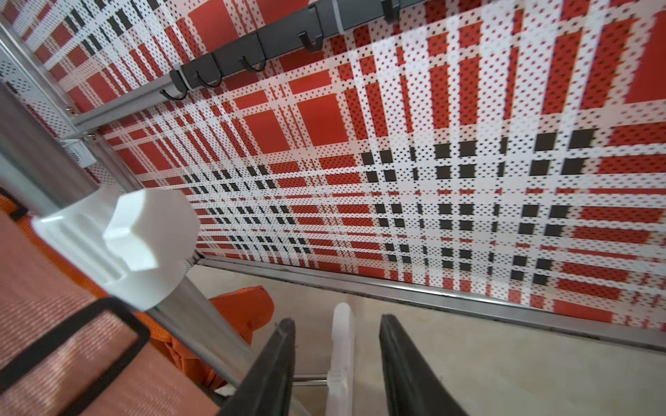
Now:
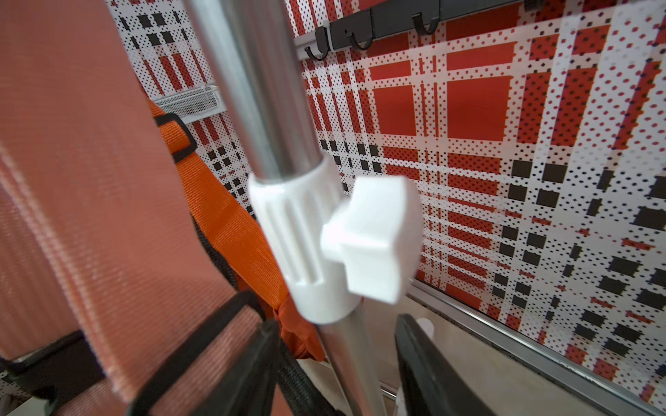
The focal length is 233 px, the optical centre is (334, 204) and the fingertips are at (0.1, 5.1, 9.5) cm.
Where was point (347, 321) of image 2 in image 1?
[173, 305]
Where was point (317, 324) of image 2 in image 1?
[147, 312]
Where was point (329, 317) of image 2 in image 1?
[150, 302]
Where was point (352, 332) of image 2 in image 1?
[185, 314]
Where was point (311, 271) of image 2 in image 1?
[112, 271]
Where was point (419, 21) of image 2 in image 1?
[246, 63]
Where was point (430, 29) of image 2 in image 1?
[260, 67]
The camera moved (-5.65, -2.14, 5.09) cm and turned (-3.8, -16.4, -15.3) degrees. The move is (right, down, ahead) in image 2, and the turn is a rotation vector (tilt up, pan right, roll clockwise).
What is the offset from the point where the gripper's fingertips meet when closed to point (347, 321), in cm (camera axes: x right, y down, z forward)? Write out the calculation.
Match in image 1: (173, 305)
Lens distortion: small
Corrected for the turn = (173, 305) rotated by (3.8, 16.4, 15.3) degrees = (244, 244)
Shift in x = 244 - 347 = -103 px
Pixels from centre = 244 - 334 = -90 px
Depth = (focal length · move right - pixels from centre · move ahead) / shift = (233 · (-5.65) - (-90) · 5.09) / (-103) = (-1316.45 - (-458.1)) / (-103) = -858.35 / (-103) = 8.3 cm
Right of the camera ≈ 0.4 cm
Down from the camera ≈ 3.9 cm
Offset = (right, down, depth) - fingertips = (0.4, 3.9, 8.3) - (0.1, 5.1, 9.5) = (0.3, -1.2, -1.2) cm
If I closed now, would that point be between the fingertips? maybe
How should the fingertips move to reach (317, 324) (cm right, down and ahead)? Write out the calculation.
Match in image 1: (147, 312)
Lens distortion: small
Corrected for the turn = (147, 312) rotated by (3.8, 16.4, 15.3) degrees = (225, 243)
Shift in x = 225 - 317 = -92 px
Pixels from centre = 225 - 334 = -109 px
Depth = (focal length · move right - pixels from centre · move ahead) / shift = (233 · (-5.65) - (-109) · 5.09) / (-92) = (-1316.45 - (-554.81)) / (-92) = -761.64 / (-92) = 8.3 cm
Right of the camera ≈ -0.6 cm
Down from the camera ≈ 4.0 cm
Offset = (right, down, depth) - fingertips = (-0.6, 4.0, 8.3) - (0.1, 5.1, 9.5) = (-0.7, -1.1, -1.2) cm
If I closed now, would that point be between the fingertips? maybe
